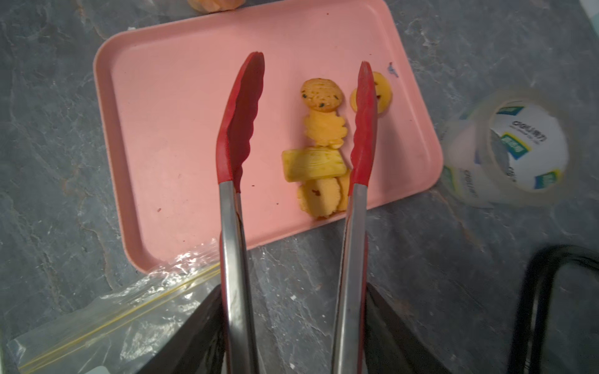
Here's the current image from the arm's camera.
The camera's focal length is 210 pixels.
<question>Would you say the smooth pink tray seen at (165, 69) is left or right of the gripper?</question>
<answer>left</answer>
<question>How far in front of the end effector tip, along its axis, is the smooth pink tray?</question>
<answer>about 6.8 inches</answer>
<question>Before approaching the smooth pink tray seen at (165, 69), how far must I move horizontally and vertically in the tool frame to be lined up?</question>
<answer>left 5.3 inches, then up 3.4 inches</answer>
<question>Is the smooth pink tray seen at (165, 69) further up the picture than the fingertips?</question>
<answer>yes</answer>
